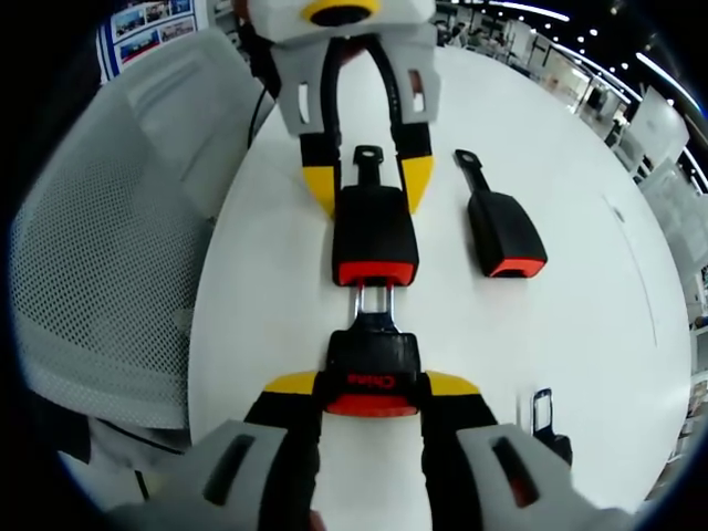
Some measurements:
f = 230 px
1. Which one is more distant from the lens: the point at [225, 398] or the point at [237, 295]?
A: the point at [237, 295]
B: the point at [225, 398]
A: the point at [237, 295]
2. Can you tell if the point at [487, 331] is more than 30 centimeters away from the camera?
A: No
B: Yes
A: No
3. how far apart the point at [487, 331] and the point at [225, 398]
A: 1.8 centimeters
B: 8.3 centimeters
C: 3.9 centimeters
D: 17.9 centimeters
D: 17.9 centimeters
